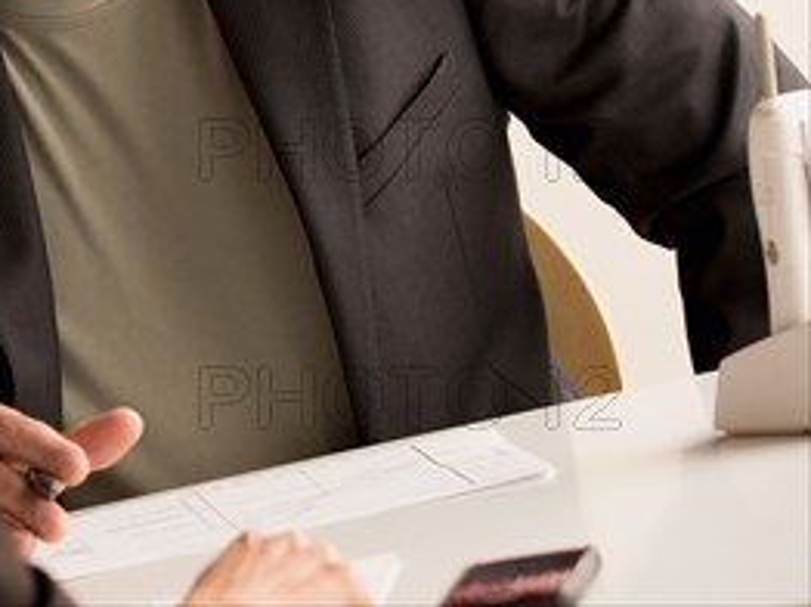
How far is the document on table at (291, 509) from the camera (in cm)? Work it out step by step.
Opposite edges: (33, 558), (527, 450)
Actual span ≈ 22.6 cm
Apparent span = √((527 - 33)² + (558 - 450)²) = 506 px
Focal length ≈ 4810 px
Distance = focal length × actual span / apparent span = 4810 × 22.6 / 506 = 214.8 cm
